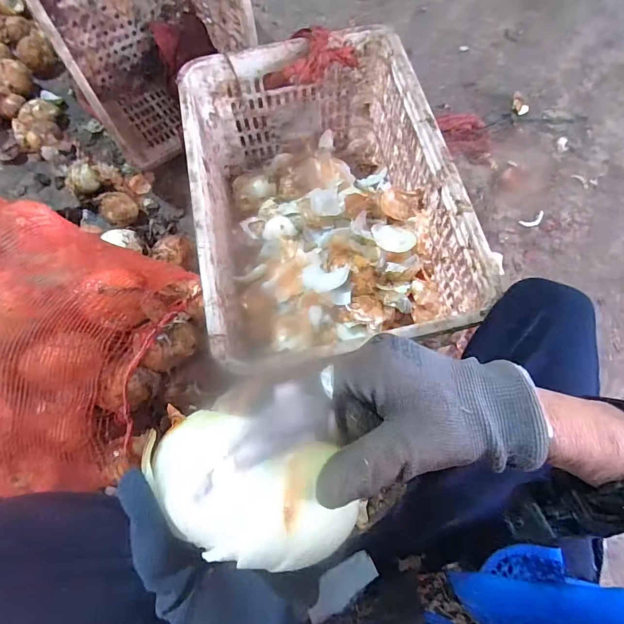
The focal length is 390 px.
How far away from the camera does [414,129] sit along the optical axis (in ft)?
1.953

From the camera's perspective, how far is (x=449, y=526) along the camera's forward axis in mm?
367

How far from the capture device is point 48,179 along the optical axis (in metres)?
0.906

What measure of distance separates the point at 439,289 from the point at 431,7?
3.051 ft

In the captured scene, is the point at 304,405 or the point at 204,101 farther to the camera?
the point at 204,101

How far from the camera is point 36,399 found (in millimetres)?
509

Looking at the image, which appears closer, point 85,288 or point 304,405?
point 304,405

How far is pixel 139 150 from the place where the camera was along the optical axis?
0.883 meters

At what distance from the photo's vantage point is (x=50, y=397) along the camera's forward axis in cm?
52.0

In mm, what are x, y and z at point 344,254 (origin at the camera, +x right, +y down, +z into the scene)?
(51, -91, 612)

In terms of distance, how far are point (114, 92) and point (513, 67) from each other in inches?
38.58

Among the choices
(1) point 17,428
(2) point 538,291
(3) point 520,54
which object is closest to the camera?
(2) point 538,291

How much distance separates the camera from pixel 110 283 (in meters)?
0.545

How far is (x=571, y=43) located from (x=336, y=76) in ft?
2.341

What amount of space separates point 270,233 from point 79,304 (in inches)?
11.88

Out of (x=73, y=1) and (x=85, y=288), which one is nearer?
(x=85, y=288)

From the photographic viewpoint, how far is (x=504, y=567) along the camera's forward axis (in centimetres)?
30.6

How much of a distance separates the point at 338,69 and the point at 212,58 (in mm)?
214

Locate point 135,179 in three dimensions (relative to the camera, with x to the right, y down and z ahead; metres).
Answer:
(-0.402, -0.303, 0.889)

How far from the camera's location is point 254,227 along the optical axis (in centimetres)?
66.6

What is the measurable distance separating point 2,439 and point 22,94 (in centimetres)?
93.7

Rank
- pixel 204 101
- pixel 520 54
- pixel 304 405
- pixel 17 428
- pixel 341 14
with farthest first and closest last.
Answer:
pixel 341 14 → pixel 520 54 → pixel 204 101 → pixel 17 428 → pixel 304 405

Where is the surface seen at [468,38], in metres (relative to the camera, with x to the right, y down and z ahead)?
(0.408, -0.712, 1.015)
